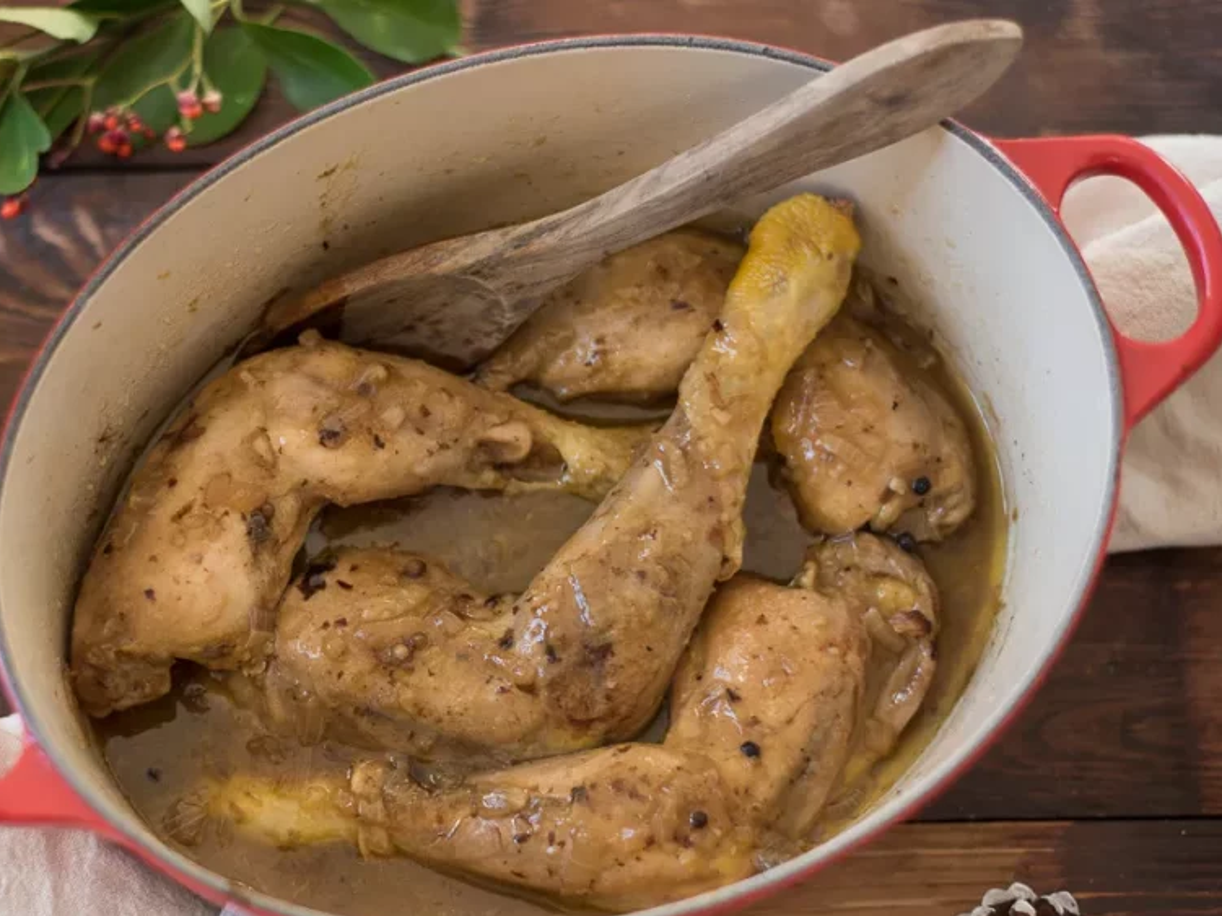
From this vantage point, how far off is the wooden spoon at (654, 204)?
~62.7 cm
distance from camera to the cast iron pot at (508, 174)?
~67.6 cm
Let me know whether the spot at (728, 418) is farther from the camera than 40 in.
No
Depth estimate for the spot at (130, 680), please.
~64.0 cm
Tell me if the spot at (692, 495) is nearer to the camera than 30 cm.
No
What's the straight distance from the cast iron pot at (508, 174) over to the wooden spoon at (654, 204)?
~6.3 cm
